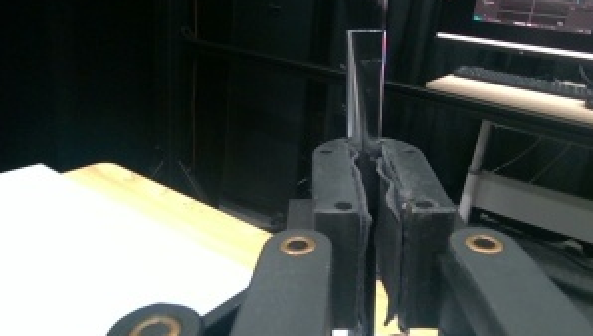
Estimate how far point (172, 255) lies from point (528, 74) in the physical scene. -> about 1.4 m
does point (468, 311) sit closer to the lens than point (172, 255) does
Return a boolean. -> true
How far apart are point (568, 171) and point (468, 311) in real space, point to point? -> about 1.8 m
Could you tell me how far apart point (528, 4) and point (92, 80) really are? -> about 1.4 m
